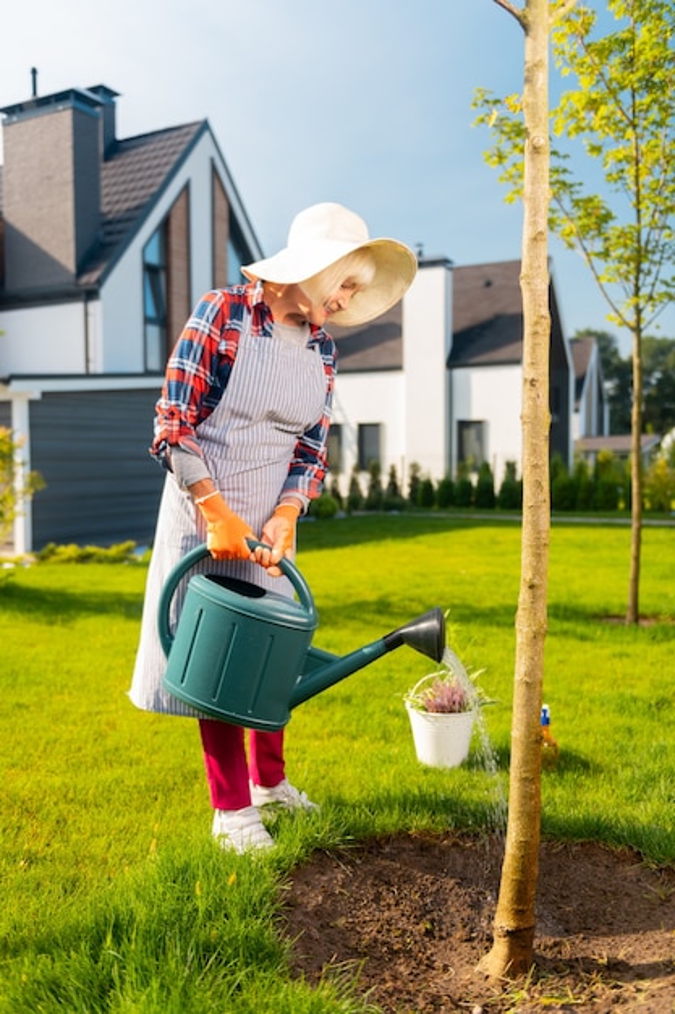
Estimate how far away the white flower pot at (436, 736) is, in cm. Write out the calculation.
Endpoints: (408, 718), (475, 718)
Real span ≈ 26.9 cm
Span in pixels = 475 - 408 = 67 px
Focal length ≈ 980 px
Distance = focal length · real span / span in pixels = 980 · 26.9 / 67 = 393.5 cm
